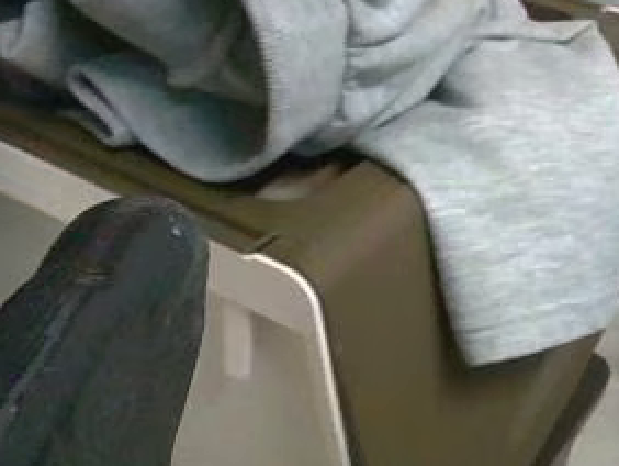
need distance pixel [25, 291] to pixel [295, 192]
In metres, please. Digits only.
0.255
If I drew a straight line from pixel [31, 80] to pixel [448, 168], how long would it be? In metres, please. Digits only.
0.161
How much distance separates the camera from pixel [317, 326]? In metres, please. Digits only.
0.292
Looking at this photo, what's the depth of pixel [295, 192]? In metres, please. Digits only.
0.334
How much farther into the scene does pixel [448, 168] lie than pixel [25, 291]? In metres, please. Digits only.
0.268
